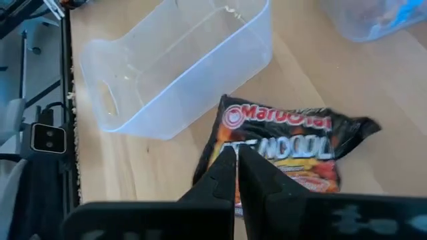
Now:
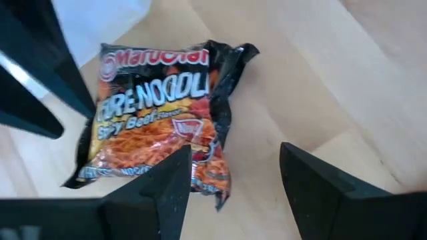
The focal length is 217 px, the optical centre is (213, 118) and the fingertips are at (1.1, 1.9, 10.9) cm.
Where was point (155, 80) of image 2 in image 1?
[282, 137]
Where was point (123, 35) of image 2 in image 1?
[239, 87]
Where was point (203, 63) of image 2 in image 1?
[327, 129]
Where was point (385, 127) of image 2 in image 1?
out of view
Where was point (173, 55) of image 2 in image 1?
[299, 117]
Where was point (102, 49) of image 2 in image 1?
[225, 98]
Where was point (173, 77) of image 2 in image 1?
[299, 137]
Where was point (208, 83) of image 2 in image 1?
[333, 148]
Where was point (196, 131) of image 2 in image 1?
[319, 189]
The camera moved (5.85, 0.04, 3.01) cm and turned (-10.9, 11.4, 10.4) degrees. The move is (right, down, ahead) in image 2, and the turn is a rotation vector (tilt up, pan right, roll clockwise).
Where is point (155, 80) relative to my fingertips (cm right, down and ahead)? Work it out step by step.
In image 1: (282, 137)
Lens distortion: small
With the camera's turn undone = (282, 137) rotated by (10.9, -11.4, -10.4) degrees = (236, 87)
Disparity in x = 236 − 155 = 81 px
Pixels from centre = 236 − 213 = 23 px
Depth = (focal length × move right − pixels from centre × move ahead) / disparity = (217 × 5.85 − 23 × 3.01) / 81 = (1269.45 − 69.23) / 81 = 1200.22 / 81 = 14.8 cm
Right of the camera = (x − centre x) × depth / focal length = (155 − 213) × 14.8 / 217 = -4.0 cm
Down from the camera = (y − centre y) × depth / focal length = (80 − 118) × 14.8 / 217 = -2.6 cm
Offset = (right, down, depth) − fingertips = (-4.0, -2.6, 14.8) − (1.1, 1.9, 10.9) = (-5.1, -4.5, 3.9) cm
Between the fingers? no
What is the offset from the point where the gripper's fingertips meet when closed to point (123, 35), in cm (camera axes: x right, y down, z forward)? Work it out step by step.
In image 1: (239, 87)
Lens distortion: small
With the camera's turn undone = (239, 87) rotated by (10.9, -11.4, -10.4) degrees = (186, 43)
Disparity in x = 186 − 123 = 63 px
Pixels from centre = 186 − 213 = -27 px
Depth = (focal length × move right − pixels from centre × move ahead) / disparity = (217 × 5.85 − (-27) × 3.01) / 63 = (1269.45 − (-81.27)) / 63 = 1350.72 / 63 = 21.4 cm
Right of the camera ≈ -9.0 cm
Down from the camera ≈ -8.3 cm
Offset = (right, down, depth) − fingertips = (-9.0, -8.3, 21.4) − (1.1, 1.9, 10.9) = (-10.1, -10.2, 10.5) cm
Between the fingers? no
